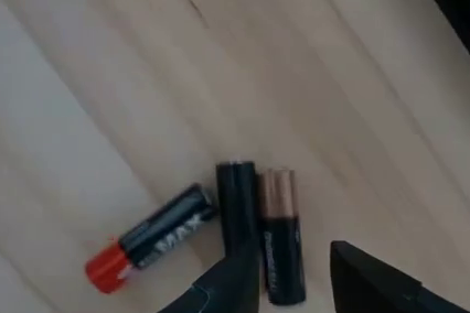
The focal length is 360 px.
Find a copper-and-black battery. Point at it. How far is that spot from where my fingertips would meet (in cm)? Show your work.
Where the fingertips would meet: at (292, 256), depth: about 10.9 cm
Copper-and-black battery: at (280, 235), depth: about 12.6 cm
Forward = object depth - fingertip depth = 12.6 - 10.9 = 1.7 cm
Right of the fingertips: about -0.3 cm
Down from the fingertips: about -0.4 cm
Distance = sqrt(forward^2 + right^2 + down^2) = sqrt(1.7^2 + (-0.3)^2 + (-0.4)^2) = 1.8 cm
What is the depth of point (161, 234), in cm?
12.4
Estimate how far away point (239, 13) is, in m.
0.134
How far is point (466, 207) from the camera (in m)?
0.145
